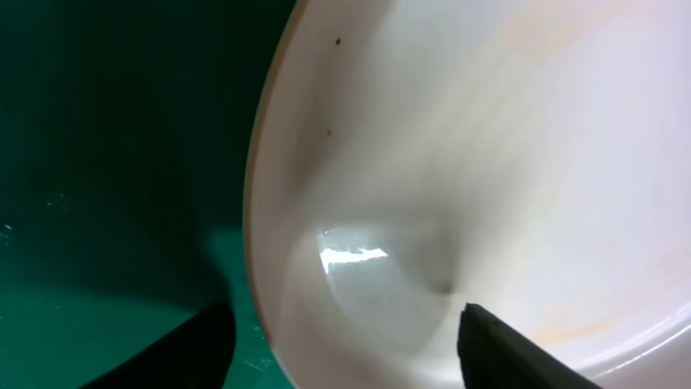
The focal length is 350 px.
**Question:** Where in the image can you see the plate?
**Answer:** (487,141)

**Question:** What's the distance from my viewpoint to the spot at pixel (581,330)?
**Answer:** Approximately 12.4 cm

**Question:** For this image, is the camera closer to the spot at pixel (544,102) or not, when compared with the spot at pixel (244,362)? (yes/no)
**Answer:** Yes

